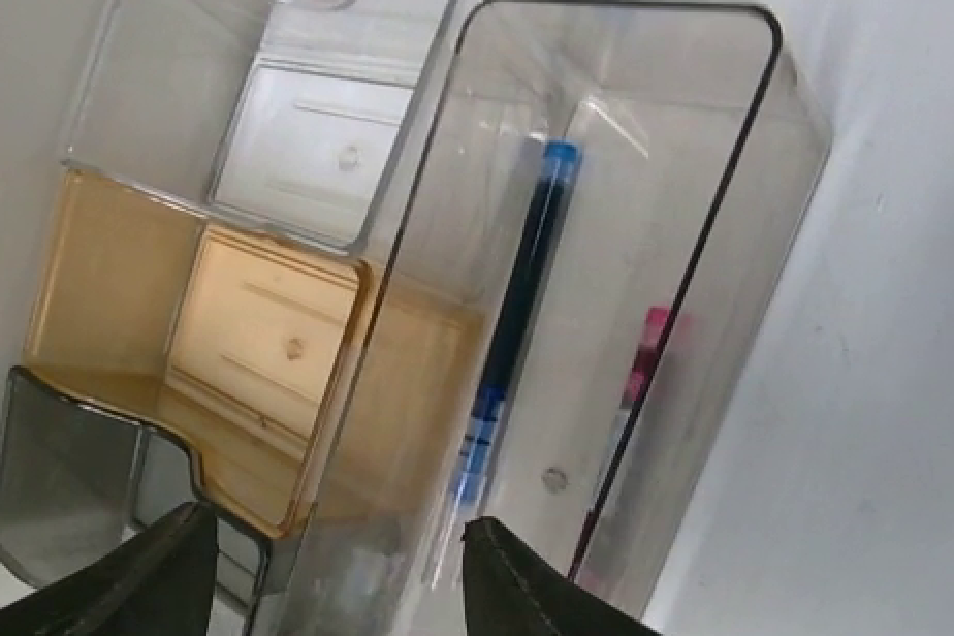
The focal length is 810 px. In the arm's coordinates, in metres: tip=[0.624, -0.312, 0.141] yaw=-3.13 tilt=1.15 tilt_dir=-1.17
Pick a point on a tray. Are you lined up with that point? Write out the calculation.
Tray: pixel (742, 166)
Going straight down, the gripper lands at: (591, 535)
Offset right in the image ≈ 0.059 m
Offset up in the image ≈ 0.073 m
Image right, in the arm's axes = (cos(yaw), sin(yaw)) = (cos(-3.13), sin(-3.13)) = (-1.000, -0.012)
Image up, in the arm's axes = (-sin(yaw), cos(yaw)) = (0.012, -1.000)
Move = offset right × image right + offset up × image up = 0.059 × (-1.000, -0.012) + 0.073 × (0.012, -1.000) = (-0.058, -0.074) m
Target = tip + move = (0.624, -0.312) + (-0.058, -0.074) = (0.566, -0.386) m
Distance to move = √((-0.058)² + (-0.074)²) = 0.094 m
Lined up (within 0.02 m)? 0.094 ≥ 0.02, so no
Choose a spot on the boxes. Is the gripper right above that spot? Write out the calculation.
Boxes: pixel (120, 290)
Going straight down, the gripper lands at: (591, 535)
Offset right in the image ≈ -0.187 m
Offset up in the image ≈ 0.100 m
Image right, in the arm's axes = (cos(yaw), sin(yaw)) = (cos(-3.13), sin(-3.13)) = (-1.000, -0.012)
Image up, in the arm's axes = (-sin(yaw), cos(yaw)) = (0.012, -1.000)
Move = offset right × image right + offset up × image up = -0.187 × (-1.000, -0.012) + 0.100 × (0.012, -1.000) = (0.188, -0.098) m
Target = tip + move = (0.624, -0.312) + (0.188, -0.098) = (0.812, -0.410) m
Distance to move = √(0.188² + (-0.098)²) = 0.212 m
Lined up (within 0.02 m)? 0.212 ≥ 0.02, so no
